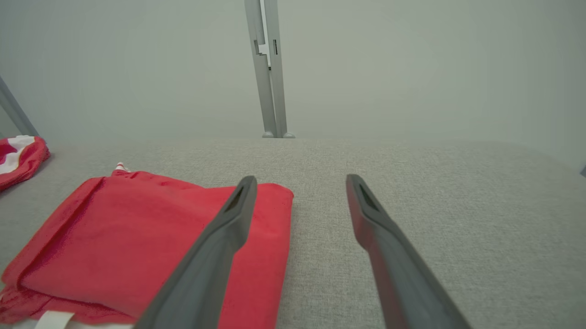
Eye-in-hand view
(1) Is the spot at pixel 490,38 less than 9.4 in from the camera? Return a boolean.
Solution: False
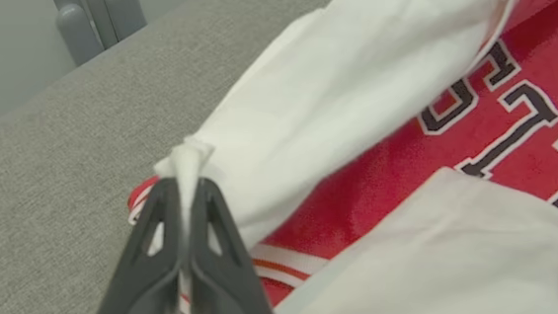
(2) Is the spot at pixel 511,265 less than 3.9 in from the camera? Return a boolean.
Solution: False
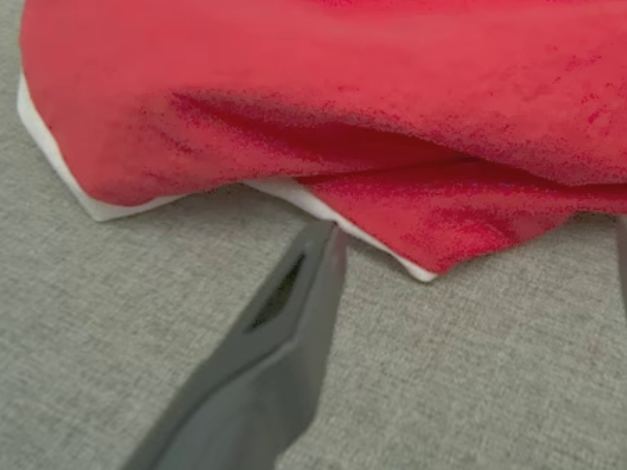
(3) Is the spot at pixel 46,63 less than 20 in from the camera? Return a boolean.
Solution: True
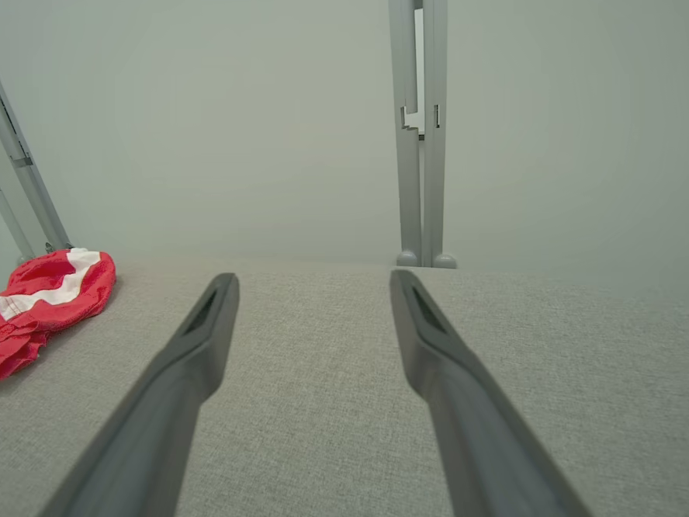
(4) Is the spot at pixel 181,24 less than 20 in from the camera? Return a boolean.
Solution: False
